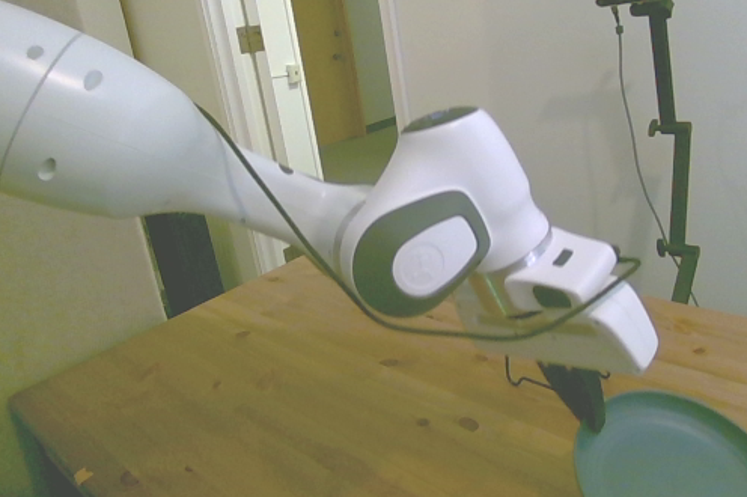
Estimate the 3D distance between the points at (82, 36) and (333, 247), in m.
0.23
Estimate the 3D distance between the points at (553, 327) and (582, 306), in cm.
6.0
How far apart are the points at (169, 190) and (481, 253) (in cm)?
22.8
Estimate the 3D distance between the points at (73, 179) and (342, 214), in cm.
19.4
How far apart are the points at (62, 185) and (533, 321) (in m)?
0.38
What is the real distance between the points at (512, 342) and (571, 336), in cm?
7.8
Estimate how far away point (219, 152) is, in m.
0.46
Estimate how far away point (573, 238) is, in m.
0.50
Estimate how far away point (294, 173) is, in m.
0.52
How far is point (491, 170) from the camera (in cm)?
46.4
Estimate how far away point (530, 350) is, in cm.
55.4
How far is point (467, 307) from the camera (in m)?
0.58
